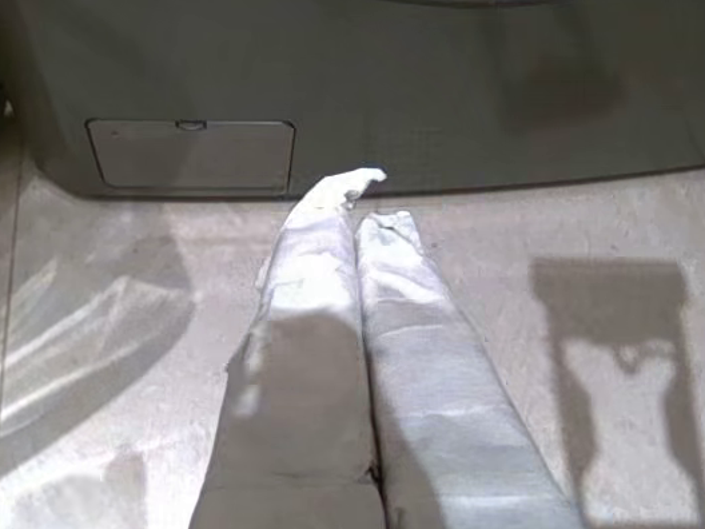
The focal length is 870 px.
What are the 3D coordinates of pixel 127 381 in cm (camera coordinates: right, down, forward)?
(-19.2, 9.9, 72.3)

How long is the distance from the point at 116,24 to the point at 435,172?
32.6cm

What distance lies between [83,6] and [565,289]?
1.602 ft

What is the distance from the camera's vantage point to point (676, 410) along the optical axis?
30.55 inches

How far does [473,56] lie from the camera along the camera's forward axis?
62.7 cm

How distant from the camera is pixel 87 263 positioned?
0.76 metres

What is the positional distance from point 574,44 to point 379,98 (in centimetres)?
14.1

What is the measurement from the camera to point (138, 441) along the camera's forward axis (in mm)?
705

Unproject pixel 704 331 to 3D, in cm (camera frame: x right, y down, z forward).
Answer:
(31.1, 6.0, 80.8)

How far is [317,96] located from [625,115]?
10.25 inches

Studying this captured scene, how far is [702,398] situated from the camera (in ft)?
2.57

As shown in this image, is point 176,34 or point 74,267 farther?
point 74,267

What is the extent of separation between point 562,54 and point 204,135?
273 millimetres

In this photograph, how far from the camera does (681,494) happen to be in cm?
74.8

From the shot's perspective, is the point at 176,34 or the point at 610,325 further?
the point at 610,325

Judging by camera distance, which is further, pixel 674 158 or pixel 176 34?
pixel 674 158

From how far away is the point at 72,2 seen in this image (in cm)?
52.7

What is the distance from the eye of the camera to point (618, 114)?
73.0cm

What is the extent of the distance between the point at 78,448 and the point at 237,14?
0.37 m

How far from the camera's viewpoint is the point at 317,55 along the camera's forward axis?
1.971 ft

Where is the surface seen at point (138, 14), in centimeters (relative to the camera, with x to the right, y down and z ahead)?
(-13.7, -15.9, 54.4)
